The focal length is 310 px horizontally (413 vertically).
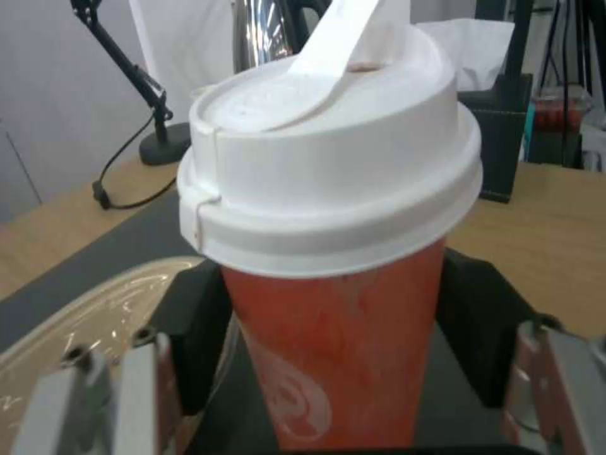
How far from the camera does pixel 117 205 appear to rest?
0.533m

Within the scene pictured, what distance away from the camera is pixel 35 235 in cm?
49.6

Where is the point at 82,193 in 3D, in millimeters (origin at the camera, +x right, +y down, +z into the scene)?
(-434, -52, 596)

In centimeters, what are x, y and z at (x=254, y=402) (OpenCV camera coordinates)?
(-4.0, 10.4, 24.4)

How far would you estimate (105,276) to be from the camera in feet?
1.274

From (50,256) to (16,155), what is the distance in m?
0.639

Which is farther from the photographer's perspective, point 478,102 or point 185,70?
point 185,70

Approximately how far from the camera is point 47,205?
578 mm

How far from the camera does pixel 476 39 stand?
391mm

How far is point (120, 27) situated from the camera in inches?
36.24

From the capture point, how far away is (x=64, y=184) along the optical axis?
0.946 metres

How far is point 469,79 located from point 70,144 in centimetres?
106.8

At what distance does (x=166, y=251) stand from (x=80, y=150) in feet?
2.528

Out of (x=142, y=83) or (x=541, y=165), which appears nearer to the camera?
(x=541, y=165)

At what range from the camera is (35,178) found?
2.964ft

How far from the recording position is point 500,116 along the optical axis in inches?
13.95

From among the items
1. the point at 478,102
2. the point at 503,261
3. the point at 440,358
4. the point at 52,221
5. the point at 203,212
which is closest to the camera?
the point at 203,212

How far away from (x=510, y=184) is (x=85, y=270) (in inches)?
21.72

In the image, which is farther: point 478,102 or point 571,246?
point 478,102

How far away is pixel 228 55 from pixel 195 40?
0.126 meters

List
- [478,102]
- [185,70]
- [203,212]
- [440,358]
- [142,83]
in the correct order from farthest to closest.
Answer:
[185,70], [142,83], [478,102], [440,358], [203,212]

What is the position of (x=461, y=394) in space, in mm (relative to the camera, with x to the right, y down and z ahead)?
(116, 92, 226)

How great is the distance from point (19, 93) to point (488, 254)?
113.8 centimetres
